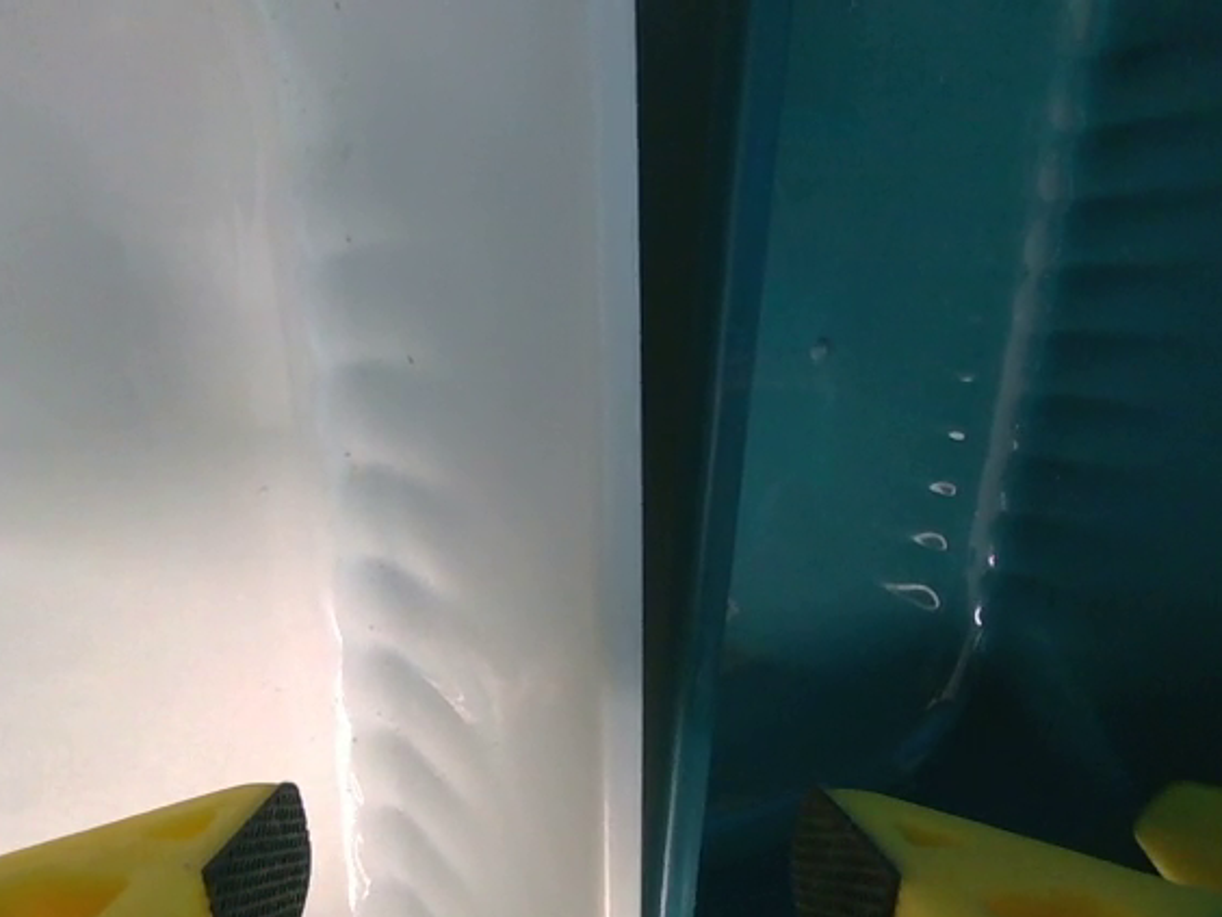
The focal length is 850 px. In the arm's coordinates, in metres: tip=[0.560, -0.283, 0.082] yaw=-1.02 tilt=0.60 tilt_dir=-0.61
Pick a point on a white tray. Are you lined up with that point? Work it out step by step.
White tray: at (109, 434)
Spot straight below the gripper: (397, 679)
Offset right in the image ≈ -0.034 m
Offset up in the image ≈ 0.040 m
Image right, in the arm's axes = (cos(yaw), sin(yaw)) = (cos(-1.02), sin(-1.02)) = (0.523, -0.852)
Image up, in the arm's axes = (-sin(yaw), cos(yaw)) = (0.852, 0.523)
Move = offset right × image right + offset up × image up = -0.034 × (0.523, -0.852) + 0.040 × (0.852, 0.523) = (0.016, 0.050) m
Goal = tip + move = (0.560, -0.283) + (0.016, 0.050) = (0.576, -0.233) m
Length of the move = √(0.016² + 0.050²) = 0.052 m
Lined up (within 0.02 m)? 0.052 ≥ 0.02, so no
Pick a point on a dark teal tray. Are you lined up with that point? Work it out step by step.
Dark teal tray: at (887, 326)
Spot straight below the gripper: (397, 679)
Offset right in the image ≈ 0.122 m
Offset up in the image ≈ 0.052 m
Image right, in the arm's axes = (cos(yaw), sin(yaw)) = (cos(-1.02), sin(-1.02)) = (0.523, -0.852)
Image up, in the arm's axes = (-sin(yaw), cos(yaw)) = (0.852, 0.523)
Move = offset right × image right + offset up × image up = 0.122 × (0.523, -0.852) + 0.052 × (0.852, 0.523) = (0.108, -0.077) m
Goal = tip + move = (0.560, -0.283) + (0.108, -0.077) = (0.668, -0.360) m
Length of the move = √(0.108² + (-0.077)²) = 0.133 m
Lined up (within 0.02 m)? 0.133 ≥ 0.02, so no
